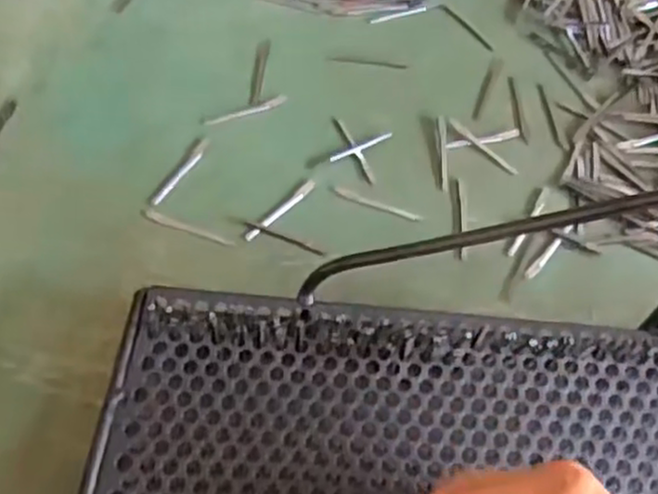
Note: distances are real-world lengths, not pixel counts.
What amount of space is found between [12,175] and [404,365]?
12.82 inches

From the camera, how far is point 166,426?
1.301ft

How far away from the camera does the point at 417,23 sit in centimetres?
62.1

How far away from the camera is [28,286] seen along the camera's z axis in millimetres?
501

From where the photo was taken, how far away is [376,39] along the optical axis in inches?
24.07

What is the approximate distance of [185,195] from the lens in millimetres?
538

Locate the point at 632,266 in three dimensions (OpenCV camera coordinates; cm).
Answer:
(21.7, 1.4, 51.5)

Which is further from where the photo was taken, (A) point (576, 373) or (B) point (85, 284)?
(B) point (85, 284)

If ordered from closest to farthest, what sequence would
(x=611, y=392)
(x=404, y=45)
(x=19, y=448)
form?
(x=611, y=392)
(x=19, y=448)
(x=404, y=45)

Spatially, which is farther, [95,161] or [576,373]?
[95,161]

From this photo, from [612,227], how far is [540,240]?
5.7 cm

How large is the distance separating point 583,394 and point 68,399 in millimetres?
308

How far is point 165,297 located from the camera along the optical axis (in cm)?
42.9

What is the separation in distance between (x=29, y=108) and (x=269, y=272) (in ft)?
0.78

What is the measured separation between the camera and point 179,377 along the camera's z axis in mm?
409

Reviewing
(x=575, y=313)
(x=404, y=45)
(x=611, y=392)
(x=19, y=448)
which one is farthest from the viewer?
(x=404, y=45)

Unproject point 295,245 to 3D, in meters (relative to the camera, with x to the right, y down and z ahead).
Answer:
(-0.023, -0.001, 0.519)

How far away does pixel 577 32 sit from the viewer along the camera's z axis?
61.8 cm

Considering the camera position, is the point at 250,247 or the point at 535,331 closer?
the point at 535,331

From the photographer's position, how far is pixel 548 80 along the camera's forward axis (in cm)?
59.7

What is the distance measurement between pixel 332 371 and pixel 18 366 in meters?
0.20

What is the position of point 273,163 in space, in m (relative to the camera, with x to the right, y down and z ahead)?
(-0.041, -0.062, 0.552)

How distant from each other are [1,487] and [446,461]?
259mm
